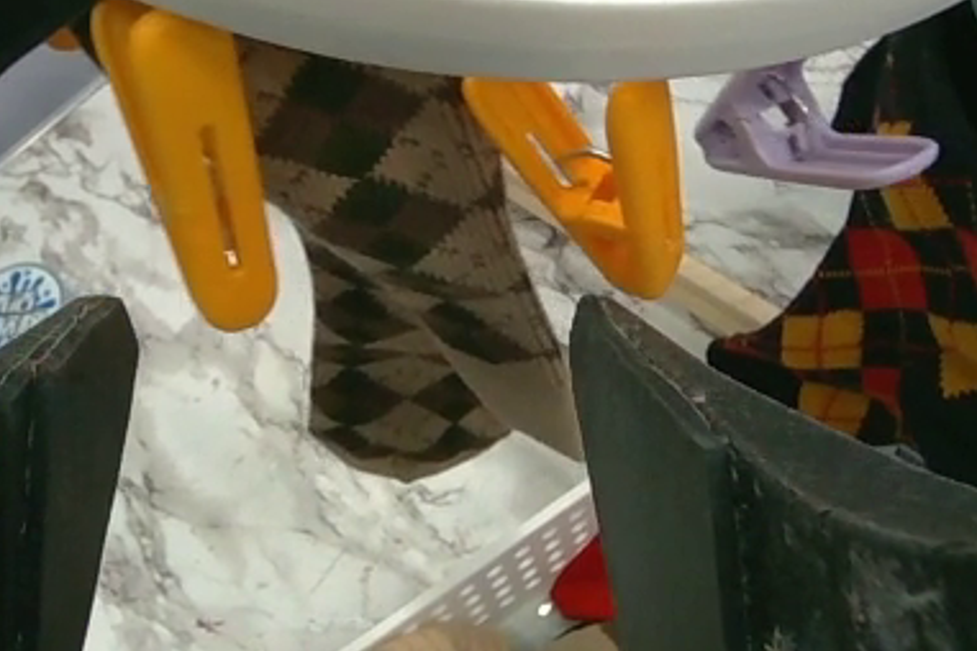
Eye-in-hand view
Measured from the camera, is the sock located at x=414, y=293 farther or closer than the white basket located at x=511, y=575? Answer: Closer
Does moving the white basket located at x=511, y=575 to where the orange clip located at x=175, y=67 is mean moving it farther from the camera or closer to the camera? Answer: Closer
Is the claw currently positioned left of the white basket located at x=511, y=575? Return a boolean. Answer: True
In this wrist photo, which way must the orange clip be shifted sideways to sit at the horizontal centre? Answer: Right
